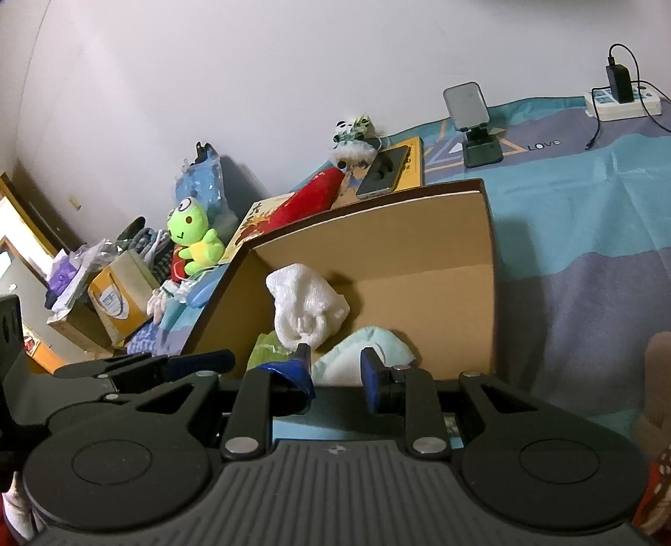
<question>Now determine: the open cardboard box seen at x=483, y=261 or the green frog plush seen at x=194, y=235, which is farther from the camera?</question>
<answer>The green frog plush.</answer>
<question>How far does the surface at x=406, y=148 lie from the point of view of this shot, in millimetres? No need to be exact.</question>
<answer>615 mm.</answer>
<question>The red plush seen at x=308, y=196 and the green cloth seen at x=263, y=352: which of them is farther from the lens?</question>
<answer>The red plush.</answer>
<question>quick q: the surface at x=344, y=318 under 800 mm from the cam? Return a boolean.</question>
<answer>True</answer>
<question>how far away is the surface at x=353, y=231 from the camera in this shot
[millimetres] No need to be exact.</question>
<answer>378 mm.</answer>
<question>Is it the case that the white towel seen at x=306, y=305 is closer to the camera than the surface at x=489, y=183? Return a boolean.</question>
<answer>True</answer>
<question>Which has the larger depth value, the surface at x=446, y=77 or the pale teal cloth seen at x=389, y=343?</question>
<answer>The surface at x=446, y=77.</answer>
